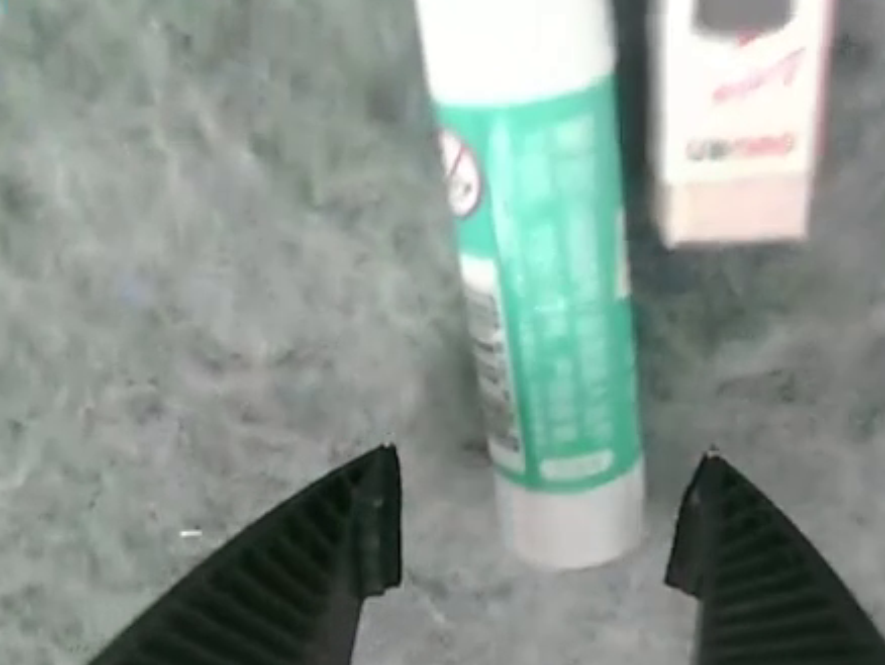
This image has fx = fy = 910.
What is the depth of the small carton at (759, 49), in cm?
9.8
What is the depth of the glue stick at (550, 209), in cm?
10.8
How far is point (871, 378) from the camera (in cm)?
12.9
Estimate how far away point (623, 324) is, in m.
0.11
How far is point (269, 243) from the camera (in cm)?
12.2
